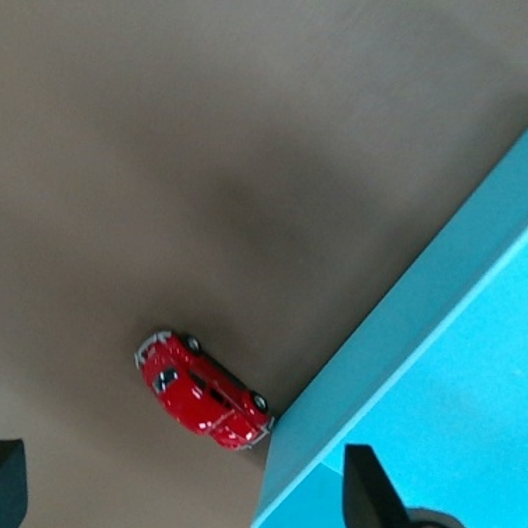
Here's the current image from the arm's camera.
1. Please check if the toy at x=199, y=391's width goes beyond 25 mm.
Yep.
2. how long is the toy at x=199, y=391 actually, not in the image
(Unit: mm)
113 mm.
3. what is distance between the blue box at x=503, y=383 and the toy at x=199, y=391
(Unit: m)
0.221 m.
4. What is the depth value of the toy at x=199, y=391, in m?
0.381 m.
